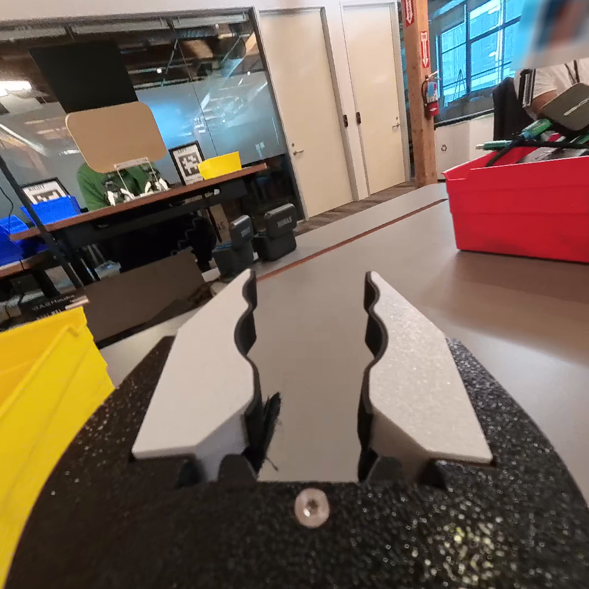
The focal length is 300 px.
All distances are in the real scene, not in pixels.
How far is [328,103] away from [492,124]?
2185 millimetres

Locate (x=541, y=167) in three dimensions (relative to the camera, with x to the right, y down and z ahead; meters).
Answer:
(0.233, -0.118, 0.270)

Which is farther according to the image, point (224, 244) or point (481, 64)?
point (481, 64)

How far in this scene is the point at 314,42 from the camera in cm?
386.1

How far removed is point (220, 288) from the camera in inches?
19.84

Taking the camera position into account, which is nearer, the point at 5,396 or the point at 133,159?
the point at 5,396

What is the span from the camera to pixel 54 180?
84.22 inches

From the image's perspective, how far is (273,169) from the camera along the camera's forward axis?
4080mm

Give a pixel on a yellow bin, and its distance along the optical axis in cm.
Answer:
(13, 407), 13.5 cm

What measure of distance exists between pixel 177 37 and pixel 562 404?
436.3cm

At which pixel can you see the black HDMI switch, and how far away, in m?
(581,106), 0.361 m

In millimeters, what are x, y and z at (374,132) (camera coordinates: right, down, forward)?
(1254, -2479, 4577)

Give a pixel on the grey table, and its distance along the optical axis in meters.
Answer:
[528,350], 0.207 meters

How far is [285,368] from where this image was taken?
0.873ft

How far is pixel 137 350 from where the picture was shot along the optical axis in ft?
1.243

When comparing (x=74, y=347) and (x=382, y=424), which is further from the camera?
(x=74, y=347)

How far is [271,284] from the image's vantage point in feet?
1.523

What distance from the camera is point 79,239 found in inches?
56.42

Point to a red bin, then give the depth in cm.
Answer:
(551,213), 28.3 cm

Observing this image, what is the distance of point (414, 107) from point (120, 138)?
3138 millimetres

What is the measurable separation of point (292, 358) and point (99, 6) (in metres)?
4.126
